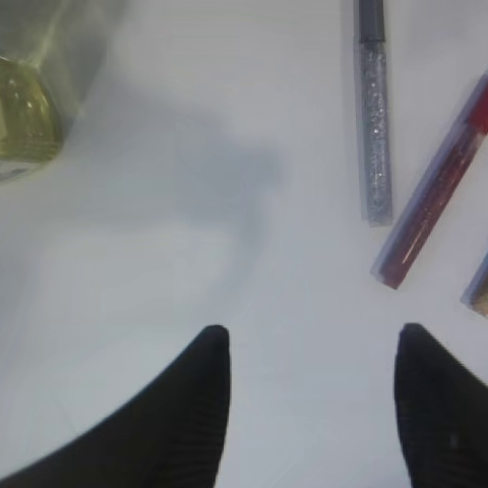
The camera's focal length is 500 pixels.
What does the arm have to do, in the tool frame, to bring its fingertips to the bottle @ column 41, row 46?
Move the gripper 0.148 m to the left, 0.066 m up and 0.192 m forward.

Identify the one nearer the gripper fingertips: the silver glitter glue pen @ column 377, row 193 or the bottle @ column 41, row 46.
The silver glitter glue pen, it's closer.

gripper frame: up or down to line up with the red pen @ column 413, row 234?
It's down.

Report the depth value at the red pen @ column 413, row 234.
0.276 m from the camera.

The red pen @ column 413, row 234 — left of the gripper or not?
nope

